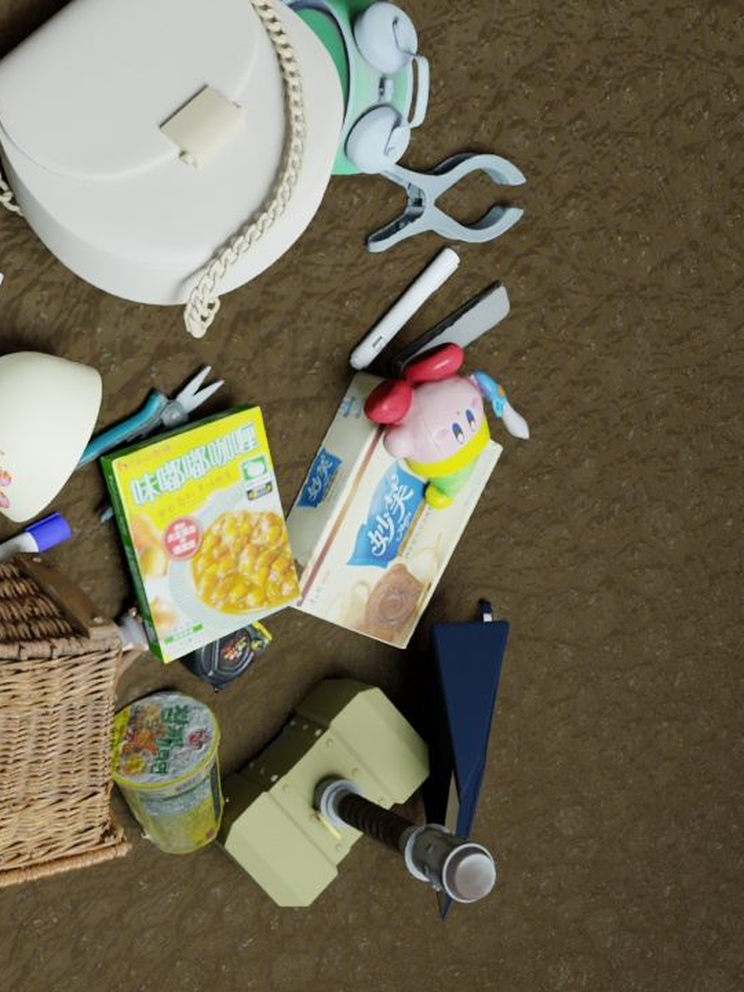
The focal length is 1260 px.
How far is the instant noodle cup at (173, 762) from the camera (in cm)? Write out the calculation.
Edge pixels: (168, 691), (168, 853)
Physical span ≈ 13.4 cm
Span in the image = 853 - 691 = 162 px
Depth = focal length · physical span / span in the image = 1260 · 13.4 / 162 = 104.2 cm
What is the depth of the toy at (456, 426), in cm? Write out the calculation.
Edge pixels: (377, 385), (459, 491)
Physical span ≈ 11.0 cm
Span in the image = √((459 - 377)² + (491 - 385)²) = 134 px
Depth = focal length · physical span / span in the image = 1260 · 11.0 / 134 = 103.4 cm
